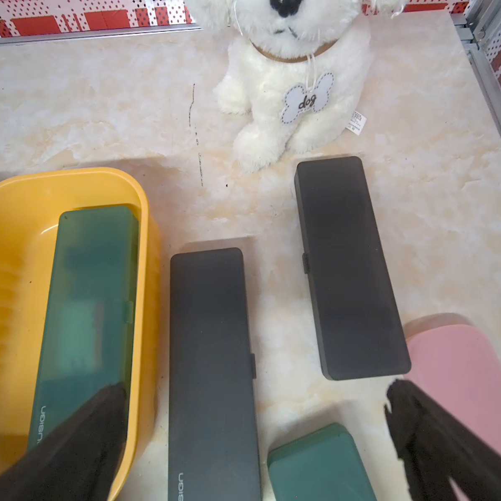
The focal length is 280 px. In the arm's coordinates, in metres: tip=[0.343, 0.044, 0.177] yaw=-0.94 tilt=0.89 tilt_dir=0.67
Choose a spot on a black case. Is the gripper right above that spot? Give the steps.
Black case: at (209, 369)
Spot straight below the gripper: (262, 392)
Gap right in the image: about -0.043 m
Gap up in the image: about 0.015 m
Image right, in the arm's axes = (cos(yaw), sin(yaw)) = (cos(-0.94), sin(-0.94)) = (0.590, -0.808)
Image up, in the arm's axes = (-sin(yaw), cos(yaw)) = (0.808, 0.590)
Move = gap right * image right + gap up * image up = -0.043 * (0.590, -0.808) + 0.015 * (0.808, 0.590) = (-0.013, 0.044) m
Target = tip + move = (0.343, 0.044) + (-0.013, 0.044) = (0.330, 0.088) m
Distance to move = sqrt((-0.013)^2 + 0.044^2) = 0.046 m
Lined up (within 0.02 m)? 0.046 >= 0.02, so no
